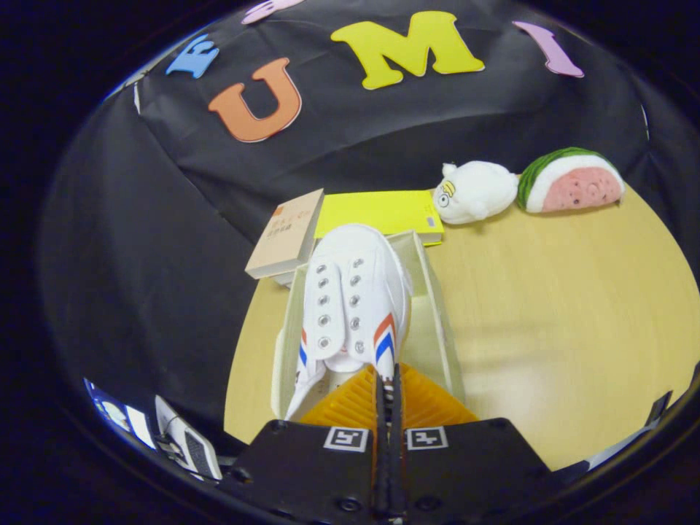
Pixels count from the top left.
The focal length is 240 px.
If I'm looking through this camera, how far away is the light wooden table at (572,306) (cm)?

24cm

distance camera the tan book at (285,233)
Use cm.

55cm

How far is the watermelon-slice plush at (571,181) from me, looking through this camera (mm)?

280mm

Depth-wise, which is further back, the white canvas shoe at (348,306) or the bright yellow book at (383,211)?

the bright yellow book

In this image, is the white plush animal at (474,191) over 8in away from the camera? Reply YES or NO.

YES

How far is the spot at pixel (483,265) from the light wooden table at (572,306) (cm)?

19cm

